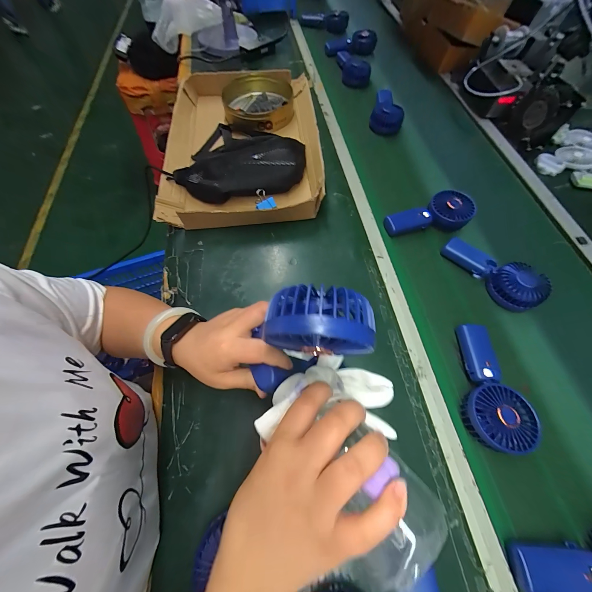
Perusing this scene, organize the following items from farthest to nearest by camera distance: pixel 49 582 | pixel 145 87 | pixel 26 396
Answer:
1. pixel 145 87
2. pixel 26 396
3. pixel 49 582

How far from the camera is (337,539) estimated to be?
0.148 meters

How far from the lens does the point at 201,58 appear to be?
0.730 metres

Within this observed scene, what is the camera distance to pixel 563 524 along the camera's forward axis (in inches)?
13.08

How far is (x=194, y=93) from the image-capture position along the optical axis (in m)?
0.680

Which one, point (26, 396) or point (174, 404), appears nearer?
point (26, 396)

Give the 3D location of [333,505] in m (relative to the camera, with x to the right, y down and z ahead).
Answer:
(0.023, 0.127, 0.153)

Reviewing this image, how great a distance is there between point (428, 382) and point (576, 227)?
1.690ft

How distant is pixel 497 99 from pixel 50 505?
3.624 ft

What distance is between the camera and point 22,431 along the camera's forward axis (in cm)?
17.5

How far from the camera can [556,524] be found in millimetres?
333

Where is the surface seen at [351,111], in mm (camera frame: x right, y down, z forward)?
(192, -640, 873)

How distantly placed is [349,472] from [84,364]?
0.249 m

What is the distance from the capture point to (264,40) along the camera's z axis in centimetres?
78.9

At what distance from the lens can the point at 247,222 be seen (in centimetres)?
51.2

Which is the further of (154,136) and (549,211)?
(154,136)

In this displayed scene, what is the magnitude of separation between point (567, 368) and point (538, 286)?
0.142 m

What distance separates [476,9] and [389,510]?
3.890 feet

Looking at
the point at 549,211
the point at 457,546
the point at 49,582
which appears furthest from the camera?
the point at 549,211

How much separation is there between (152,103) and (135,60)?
0.613ft

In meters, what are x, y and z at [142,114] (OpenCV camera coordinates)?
(-0.638, -0.752, 1.046)

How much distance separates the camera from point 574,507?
1.117ft
